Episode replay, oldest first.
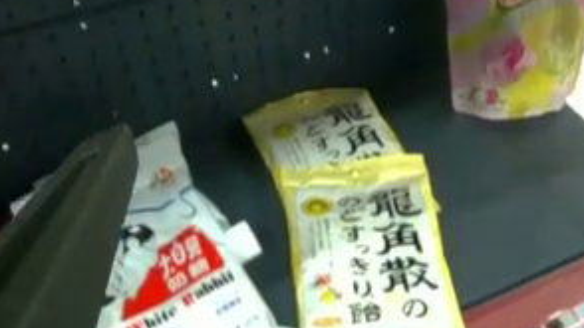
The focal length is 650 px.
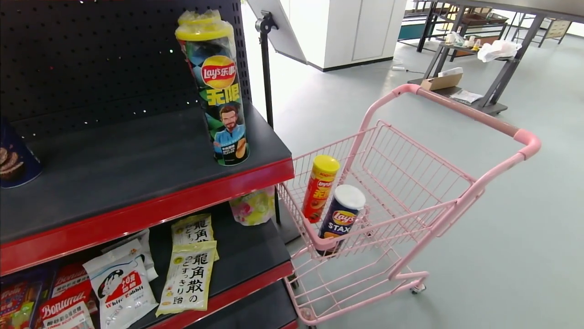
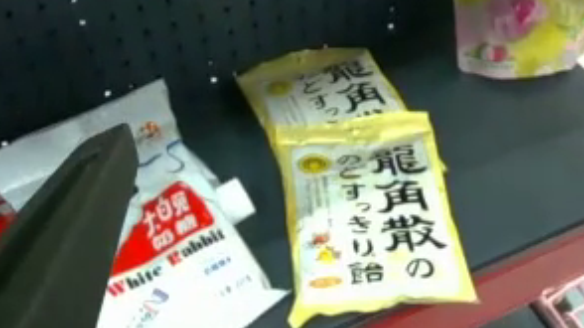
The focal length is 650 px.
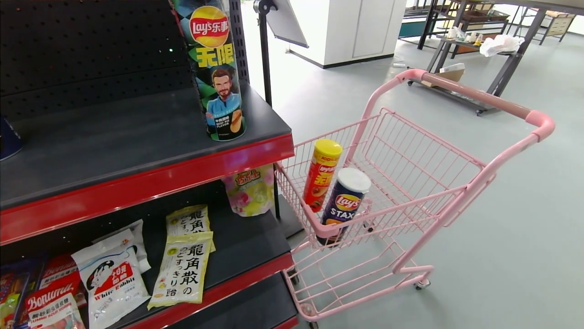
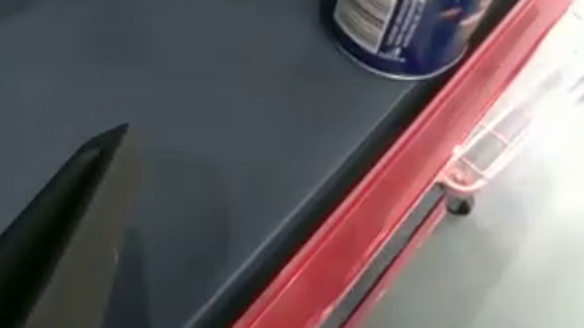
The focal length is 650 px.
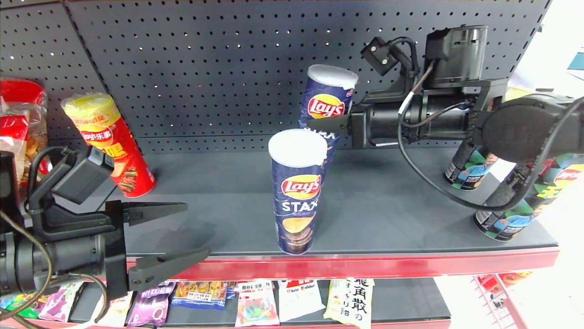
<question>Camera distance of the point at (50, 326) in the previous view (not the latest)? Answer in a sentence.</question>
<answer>I'd estimate 0.089 meters.</answer>
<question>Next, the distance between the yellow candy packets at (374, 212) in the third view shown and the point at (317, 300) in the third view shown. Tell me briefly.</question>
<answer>~0.088 meters</answer>
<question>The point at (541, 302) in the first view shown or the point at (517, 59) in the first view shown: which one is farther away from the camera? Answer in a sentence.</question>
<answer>The point at (517, 59) in the first view shown is more distant.</answer>
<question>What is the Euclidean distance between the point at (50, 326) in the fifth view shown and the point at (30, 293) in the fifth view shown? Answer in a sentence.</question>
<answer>I'd say 0.005 meters.</answer>
